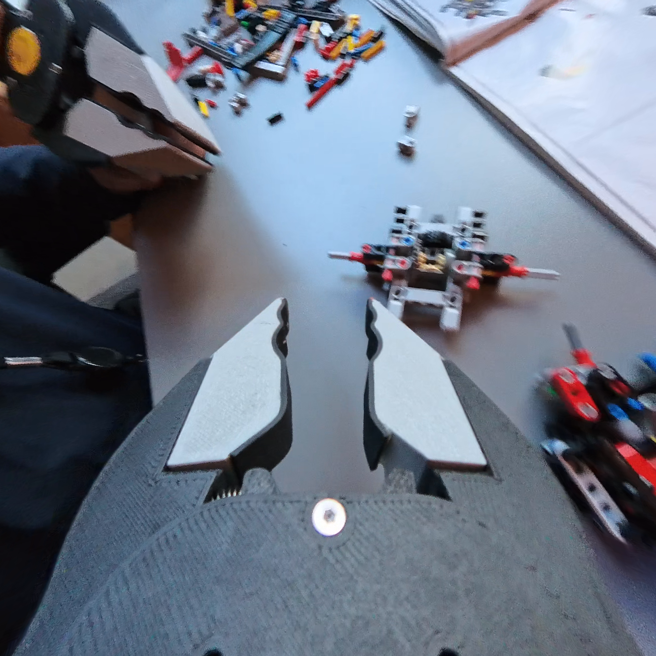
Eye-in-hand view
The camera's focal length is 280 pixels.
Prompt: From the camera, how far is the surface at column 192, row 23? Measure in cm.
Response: 38.2 centimeters

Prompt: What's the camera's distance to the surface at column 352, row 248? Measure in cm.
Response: 21.0 centimeters

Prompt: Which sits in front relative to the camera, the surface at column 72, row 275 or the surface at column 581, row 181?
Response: the surface at column 581, row 181

